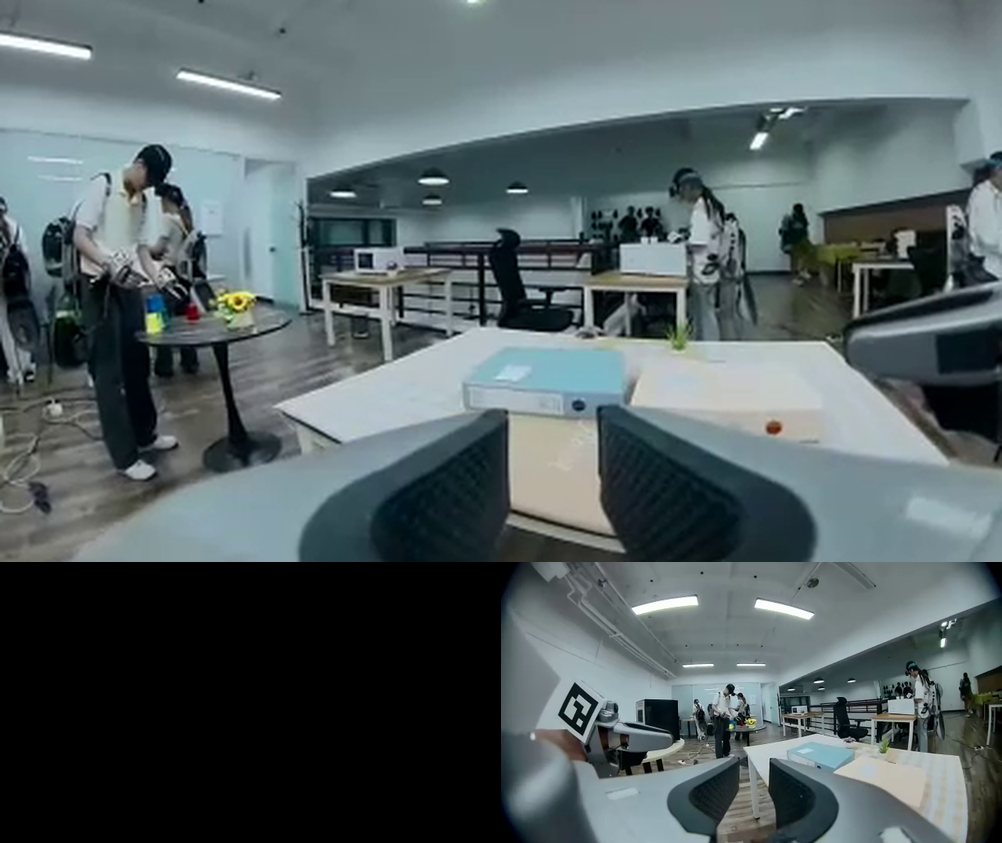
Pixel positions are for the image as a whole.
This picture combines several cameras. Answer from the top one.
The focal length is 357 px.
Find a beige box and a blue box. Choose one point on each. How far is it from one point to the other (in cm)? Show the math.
Beige box: at (739, 390), depth: about 55.5 cm
Blue box: at (549, 380), depth: about 67.7 cm
Difference in the image plane: about 33.3 cm
Depth difference = 67.7 - 55.5 = 12.2 cm
Straight-line distance = sqrt(difference in the image plane^2 + depth difference^2) = sqrt(33.3^2 + 12.2^2) = 35.5 cm
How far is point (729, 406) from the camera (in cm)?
49.9
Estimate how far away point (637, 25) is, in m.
2.923
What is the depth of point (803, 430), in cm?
44.3
